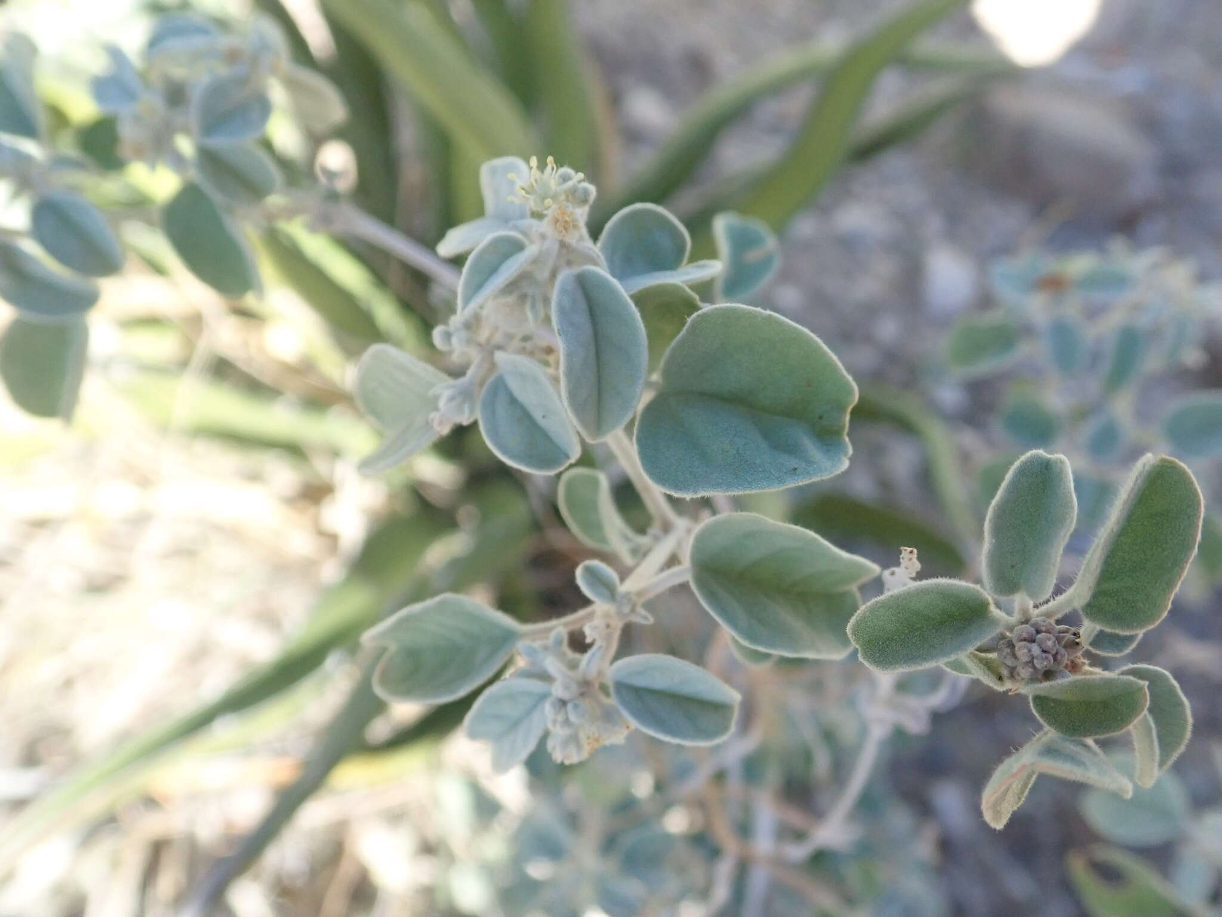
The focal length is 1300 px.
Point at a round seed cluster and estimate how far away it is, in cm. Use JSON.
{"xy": [1040, 651], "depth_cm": 16.4}
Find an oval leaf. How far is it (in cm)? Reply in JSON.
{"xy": [744, 406], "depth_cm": 17.8}
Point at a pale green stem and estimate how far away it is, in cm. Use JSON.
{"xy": [642, 480], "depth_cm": 19.7}
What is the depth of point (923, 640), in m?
0.16
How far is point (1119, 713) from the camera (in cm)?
16.0
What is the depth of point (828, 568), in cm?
19.0
